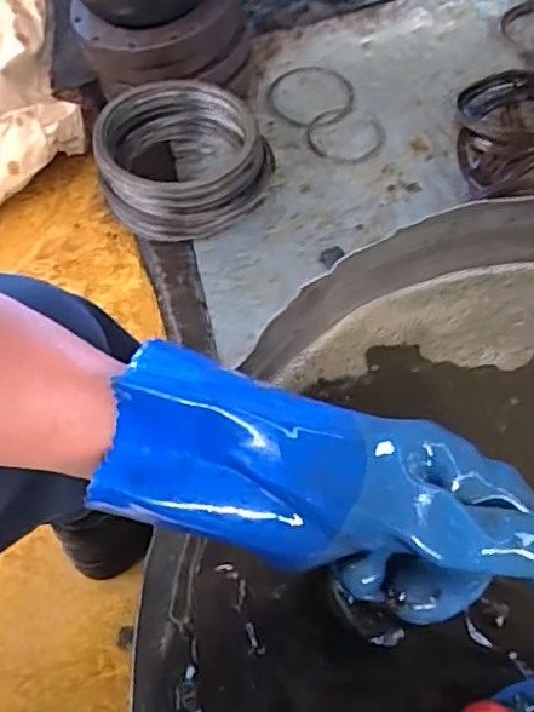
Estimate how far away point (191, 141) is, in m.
0.896
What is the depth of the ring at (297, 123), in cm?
109.2
